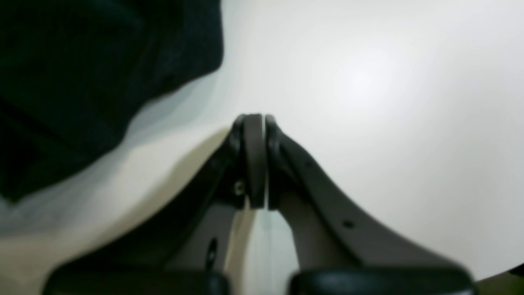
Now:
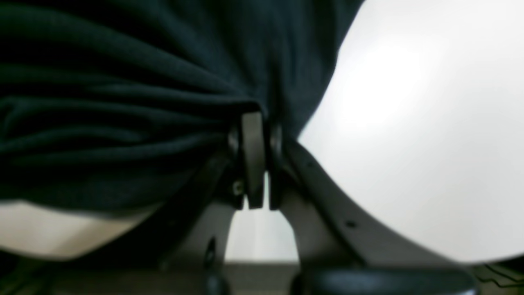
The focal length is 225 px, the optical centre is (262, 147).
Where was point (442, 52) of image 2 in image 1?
[427, 56]
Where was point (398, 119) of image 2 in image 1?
[383, 136]
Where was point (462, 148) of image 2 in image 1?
[459, 160]
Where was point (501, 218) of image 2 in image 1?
[509, 233]
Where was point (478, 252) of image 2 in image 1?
[487, 272]
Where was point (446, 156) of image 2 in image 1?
[442, 171]
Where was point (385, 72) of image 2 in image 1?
[364, 86]
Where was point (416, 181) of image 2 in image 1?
[411, 202]
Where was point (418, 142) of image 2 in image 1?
[409, 159]
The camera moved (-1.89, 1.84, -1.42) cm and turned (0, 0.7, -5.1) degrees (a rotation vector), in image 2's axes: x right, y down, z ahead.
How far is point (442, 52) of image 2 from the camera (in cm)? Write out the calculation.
Match in image 1: (427, 56)
Lens distortion: small
With the camera's turn undone = (427, 56) rotated by (0, -0.7, 5.1) degrees = (430, 72)
Disparity in y = 72 − 52 = 20 px
Pixels from centre = 72 − 147 = -75 px
Depth = (focal length × move down − pixels from centre × move ahead) ÷ disparity = (225 × 1.84 − (-75) × (-1.42)) ÷ 20 = (414 − 106.5) ÷ 20 = 307.5 ÷ 20 = 15.4 cm
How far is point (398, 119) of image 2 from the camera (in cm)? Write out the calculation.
Match in image 1: (383, 136)
Lens distortion: small
With the camera's turn undone = (383, 136) rotated by (0, -0.7, 5.1) degrees = (380, 147)
Disparity in y = 147 − 119 = 28 px
Pixels from centre = 147 − 147 = 0 px
Depth = (focal length × move down − pixels from centre × move ahead) ÷ disparity = (225 × 1.84 − 0 × (-1.42)) ÷ 28 = (414 − 0) ÷ 28 = 414 ÷ 28 = 14.8 cm
